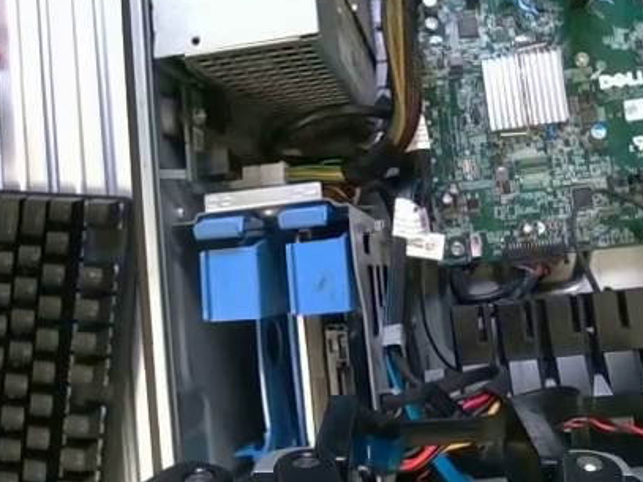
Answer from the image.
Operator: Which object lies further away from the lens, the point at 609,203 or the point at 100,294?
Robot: The more distant is the point at 100,294.
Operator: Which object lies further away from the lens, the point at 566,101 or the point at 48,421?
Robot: The more distant is the point at 48,421.
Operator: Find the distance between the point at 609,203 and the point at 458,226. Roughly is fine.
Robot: It comes to 8 cm.
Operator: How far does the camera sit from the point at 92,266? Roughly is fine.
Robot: I'd estimate 39 cm.
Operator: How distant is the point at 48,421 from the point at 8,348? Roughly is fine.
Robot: Somewhere around 5 cm.
